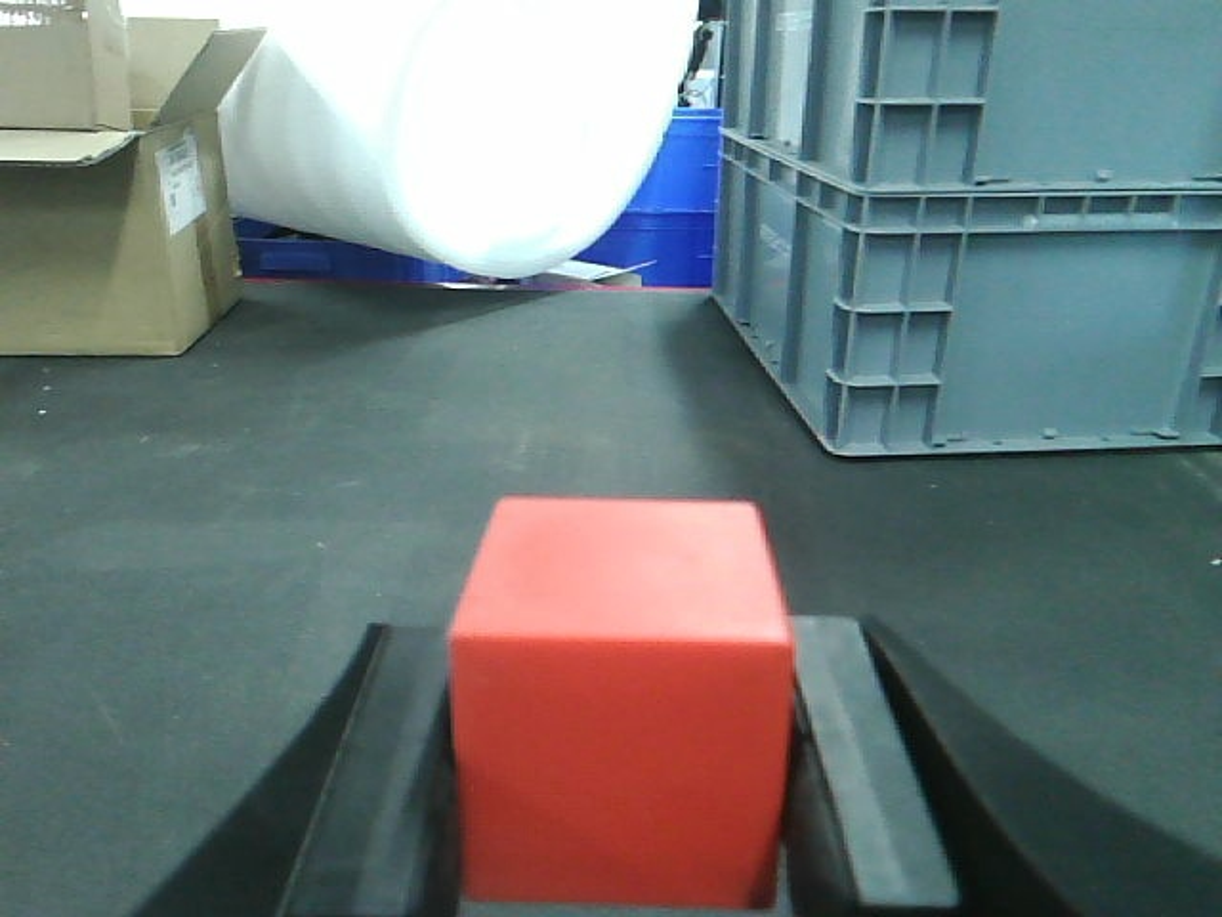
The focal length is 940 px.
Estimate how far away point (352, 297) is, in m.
1.381
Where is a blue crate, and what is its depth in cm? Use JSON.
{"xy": [676, 239], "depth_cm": 167.4}
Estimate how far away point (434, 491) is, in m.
0.795
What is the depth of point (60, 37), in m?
0.968
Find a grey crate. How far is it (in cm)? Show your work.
Position in the image: (923, 323)
Edge pixels: (960, 452), (981, 195)
Apparent size = √((981 - 960)² + (452 - 195)²) = 258 px
Real size ≈ 22.9 cm
Depth = focal length · real size / apparent size = 940 · 22.9 / 258 = 83.4 cm
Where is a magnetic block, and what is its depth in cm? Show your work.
Position in the image: (621, 644)
Edge pixels: (453, 698), (791, 706)
Apparent size = √((791 - 453)² + (706 - 698)²) = 338 px
Real size ≈ 3.2 cm
Depth = focal length · real size / apparent size = 940 · 3.2 / 338 = 8.9 cm
